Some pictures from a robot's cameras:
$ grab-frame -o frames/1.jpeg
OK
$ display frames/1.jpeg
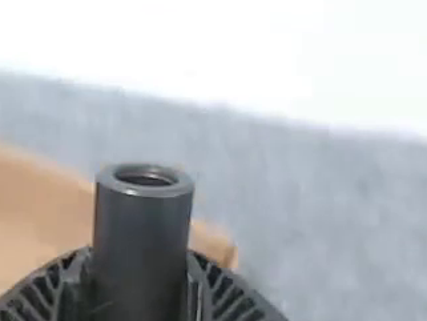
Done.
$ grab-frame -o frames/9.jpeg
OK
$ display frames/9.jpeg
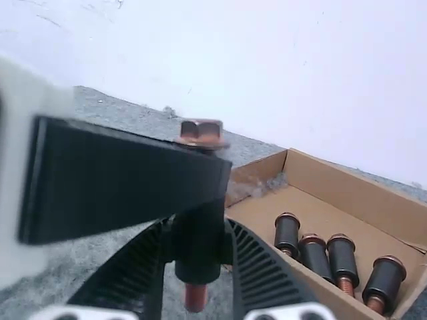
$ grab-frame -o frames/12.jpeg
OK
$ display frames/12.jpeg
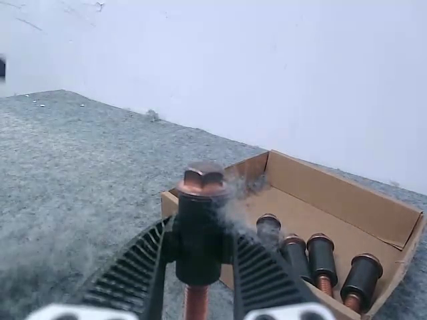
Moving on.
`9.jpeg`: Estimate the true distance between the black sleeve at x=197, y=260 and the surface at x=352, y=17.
Approximately 38.9 cm.
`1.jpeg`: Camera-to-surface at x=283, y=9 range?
Roughly 38.0 cm from the viewpoint.
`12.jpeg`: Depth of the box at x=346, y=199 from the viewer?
Approximately 32.5 cm.
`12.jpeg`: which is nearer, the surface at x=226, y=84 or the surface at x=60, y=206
the surface at x=60, y=206
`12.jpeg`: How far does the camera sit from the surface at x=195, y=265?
11.8 cm, roughly.
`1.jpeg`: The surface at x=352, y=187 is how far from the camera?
The camera is 38.8 cm from the surface at x=352, y=187.
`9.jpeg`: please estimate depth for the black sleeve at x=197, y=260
Depth: 11.9 cm.
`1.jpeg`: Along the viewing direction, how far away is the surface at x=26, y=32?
It's roughly 41.2 cm from the lens.
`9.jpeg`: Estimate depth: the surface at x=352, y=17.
The depth is 38.3 cm.
